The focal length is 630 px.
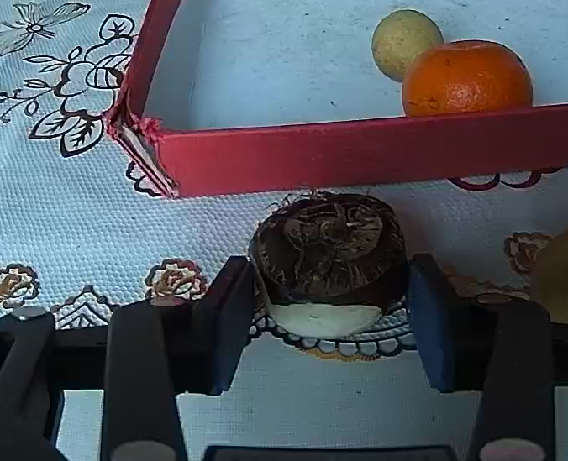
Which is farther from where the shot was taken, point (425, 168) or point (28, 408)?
point (425, 168)

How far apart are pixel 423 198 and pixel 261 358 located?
7.6cm

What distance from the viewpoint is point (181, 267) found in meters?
0.19

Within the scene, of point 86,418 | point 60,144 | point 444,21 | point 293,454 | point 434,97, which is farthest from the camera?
point 444,21

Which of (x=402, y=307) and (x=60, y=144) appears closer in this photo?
(x=402, y=307)

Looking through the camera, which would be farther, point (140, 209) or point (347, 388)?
point (140, 209)

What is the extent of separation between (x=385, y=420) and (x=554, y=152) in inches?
4.18

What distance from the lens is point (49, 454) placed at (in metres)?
0.06

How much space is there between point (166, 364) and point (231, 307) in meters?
0.04

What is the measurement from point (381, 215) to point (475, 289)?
0.131ft

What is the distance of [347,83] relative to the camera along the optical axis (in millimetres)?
244

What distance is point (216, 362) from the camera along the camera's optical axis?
0.11m

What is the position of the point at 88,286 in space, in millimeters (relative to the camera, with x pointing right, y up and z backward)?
(-58, -18, -183)

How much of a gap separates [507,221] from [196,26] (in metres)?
0.17

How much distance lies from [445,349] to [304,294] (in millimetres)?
50

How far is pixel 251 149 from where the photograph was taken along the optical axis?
0.601 ft

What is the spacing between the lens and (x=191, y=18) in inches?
10.79

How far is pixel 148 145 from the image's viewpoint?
0.599ft

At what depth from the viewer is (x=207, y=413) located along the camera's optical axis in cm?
15.3

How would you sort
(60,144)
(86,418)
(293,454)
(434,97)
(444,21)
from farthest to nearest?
(444,21) > (60,144) > (434,97) > (86,418) > (293,454)

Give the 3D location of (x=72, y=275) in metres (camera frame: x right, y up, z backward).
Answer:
(-0.065, -0.015, -0.186)

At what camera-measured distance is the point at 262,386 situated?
15.7 cm

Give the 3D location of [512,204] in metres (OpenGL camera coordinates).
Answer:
(0.073, 0.007, -0.194)
